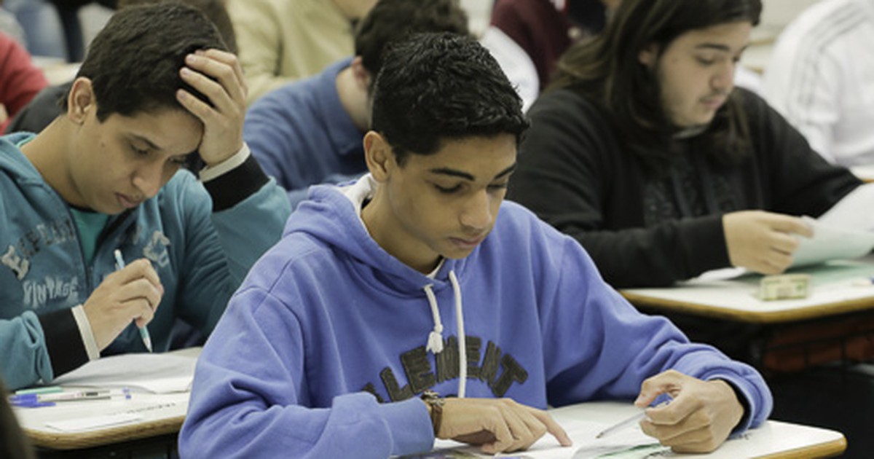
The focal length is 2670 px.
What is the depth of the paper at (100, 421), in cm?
387.1
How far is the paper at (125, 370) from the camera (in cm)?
453.1
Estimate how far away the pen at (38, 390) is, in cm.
430.9
